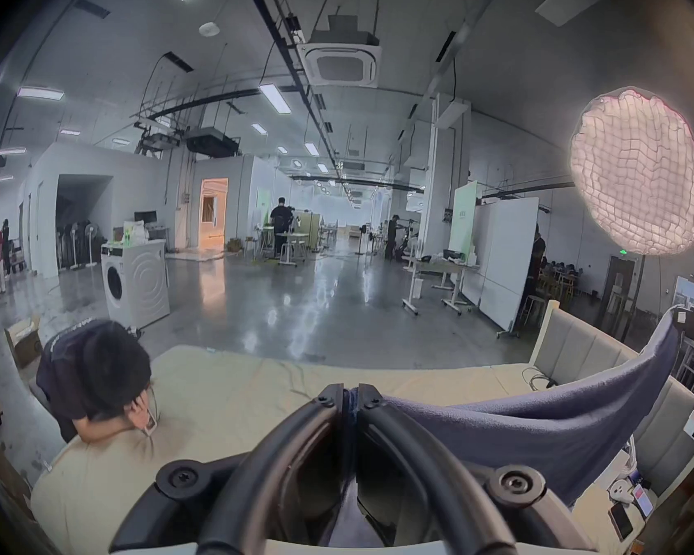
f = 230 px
Find the real distance, not the image one, between pixel (412, 345) and pixel (464, 197).
10.2ft
need distance pixel (295, 430) to pixel (229, 282)
13.9ft
Between pixel (464, 197) and pixel (342, 365), which is nearer the lens?
Pixel (342, 365)
whats closer to the camera pixel (229, 282) or pixel (295, 430)
Pixel (295, 430)
distance from camera to pixel (412, 345)?
7.3ft
From the camera's point of view, which is nearer: pixel (547, 319) or pixel (469, 188)?
Pixel (547, 319)
In three-dimensional space, how far apart are pixel (547, 319) and pixel (342, 365)?
5.0ft
